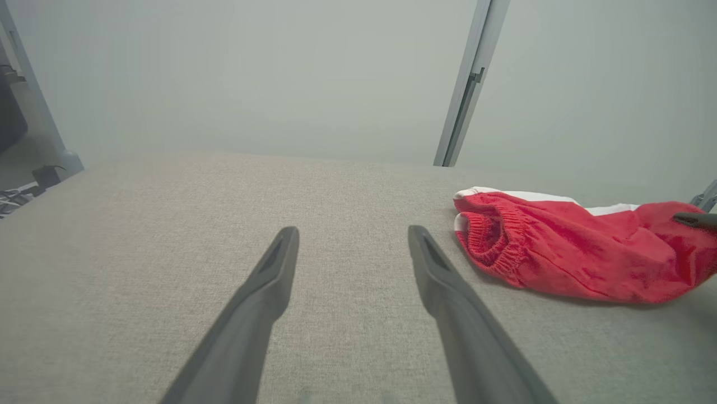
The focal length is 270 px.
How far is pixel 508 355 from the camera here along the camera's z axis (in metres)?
0.058

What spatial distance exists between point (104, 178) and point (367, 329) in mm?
377

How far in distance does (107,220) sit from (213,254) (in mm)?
131

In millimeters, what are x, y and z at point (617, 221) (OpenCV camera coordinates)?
(267, 7, 273)

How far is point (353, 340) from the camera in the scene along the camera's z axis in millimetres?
187

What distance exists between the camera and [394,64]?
62.4 cm

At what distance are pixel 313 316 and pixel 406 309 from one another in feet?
0.230

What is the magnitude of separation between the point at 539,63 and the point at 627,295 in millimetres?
648

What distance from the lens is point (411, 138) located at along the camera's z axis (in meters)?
0.717

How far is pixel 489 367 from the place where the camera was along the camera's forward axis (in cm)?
5.7

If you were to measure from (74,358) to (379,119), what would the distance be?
0.659 m

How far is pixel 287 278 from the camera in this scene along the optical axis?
8.4 cm

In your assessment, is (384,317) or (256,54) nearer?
(384,317)

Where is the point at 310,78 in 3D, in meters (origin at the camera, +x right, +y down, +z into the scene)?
(-0.108, -0.309, 0.622)

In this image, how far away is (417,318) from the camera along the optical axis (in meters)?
0.203

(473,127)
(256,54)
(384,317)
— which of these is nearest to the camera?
(384,317)

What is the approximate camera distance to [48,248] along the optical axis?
9.06 inches

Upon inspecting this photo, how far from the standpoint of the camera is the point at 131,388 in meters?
0.152

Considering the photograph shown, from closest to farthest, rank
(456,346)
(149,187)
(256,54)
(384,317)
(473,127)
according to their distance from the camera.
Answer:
1. (456,346)
2. (384,317)
3. (149,187)
4. (256,54)
5. (473,127)

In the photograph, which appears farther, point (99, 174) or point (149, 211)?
point (99, 174)

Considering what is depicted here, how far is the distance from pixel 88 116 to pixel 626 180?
150.0 centimetres

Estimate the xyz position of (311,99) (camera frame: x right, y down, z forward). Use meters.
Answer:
(-0.109, -0.272, 0.646)

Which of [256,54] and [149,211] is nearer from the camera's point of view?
[149,211]
